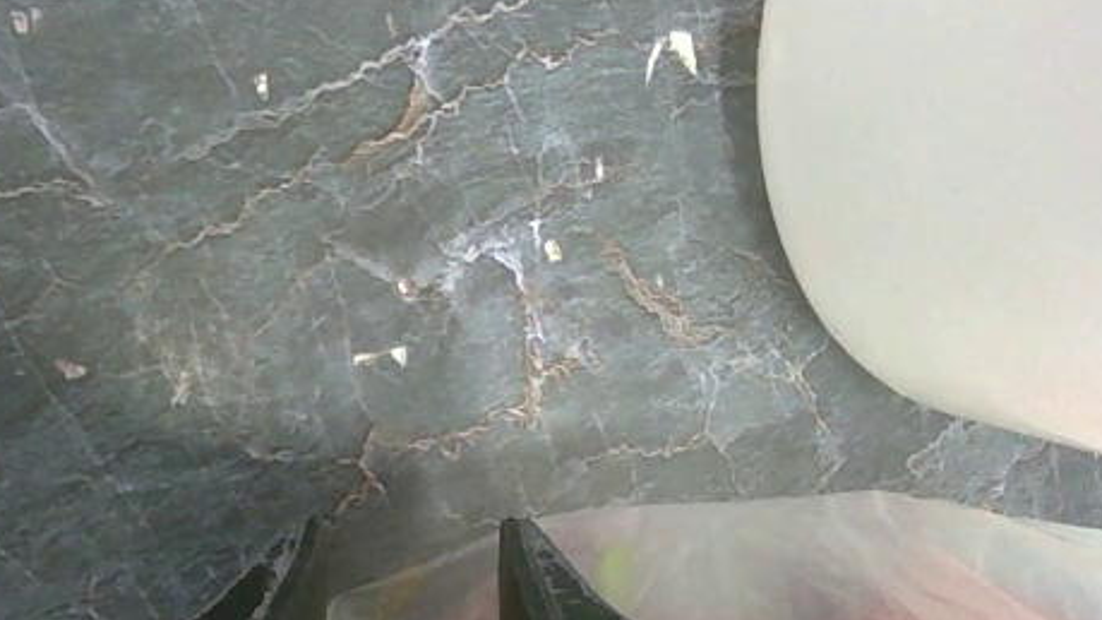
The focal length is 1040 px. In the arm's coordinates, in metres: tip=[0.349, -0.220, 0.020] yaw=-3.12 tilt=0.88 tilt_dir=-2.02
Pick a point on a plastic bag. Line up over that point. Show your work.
Plastic bag: pixel (906, 618)
Going straight down, the gripper lands at: (378, 531)
Offset right in the picture ≈ 0.109 m
Offset up in the picture ≈ -0.028 m
Picture right, in the arm's axes = (cos(yaw), sin(yaw)) = (cos(-3.12), sin(-3.12)) = (-1.000, -0.022)
Picture up, in the arm's axes = (-sin(yaw), cos(yaw)) = (0.022, -1.000)
Move = offset right · picture right + offset up · picture up = 0.109 · (-1.000, -0.022) + (-0.028) · (0.022, -1.000) = (-0.110, 0.026) m
Goal = tip + move = (0.349, -0.220) + (-0.110, 0.026) = (0.239, -0.194) m
Distance to move = √((-0.110)² + 0.026²) = 0.113 m
Already lined up (within 0.02 m)? 0.113 ≥ 0.02, so no
